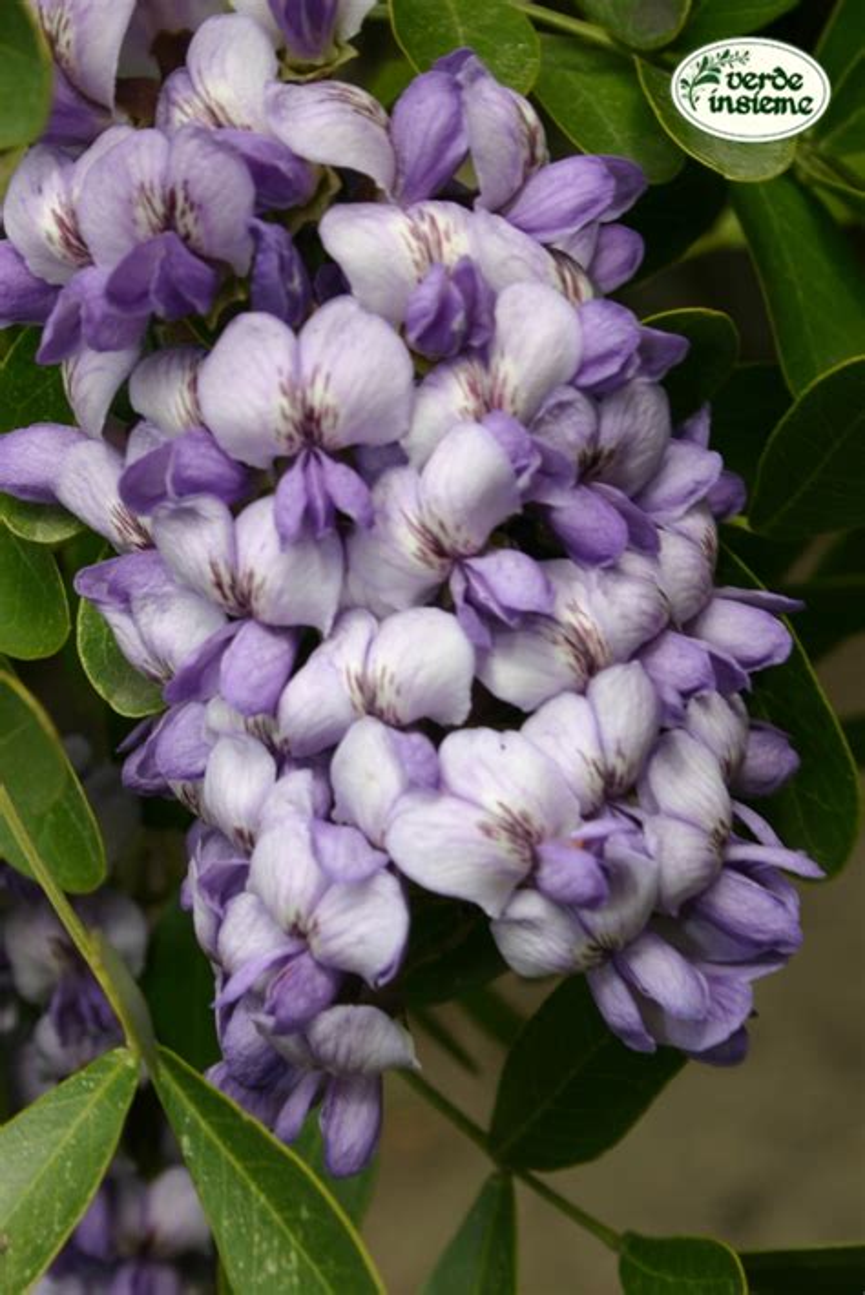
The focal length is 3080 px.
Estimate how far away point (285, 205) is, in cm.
23.6
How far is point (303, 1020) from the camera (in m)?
0.235
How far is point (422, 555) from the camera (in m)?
0.232
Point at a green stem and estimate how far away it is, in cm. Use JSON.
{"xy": [517, 1173], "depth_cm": 29.8}
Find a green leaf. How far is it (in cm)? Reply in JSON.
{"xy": [816, 743], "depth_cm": 26.5}
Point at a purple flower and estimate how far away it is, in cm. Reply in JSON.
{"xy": [437, 269], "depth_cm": 23.1}
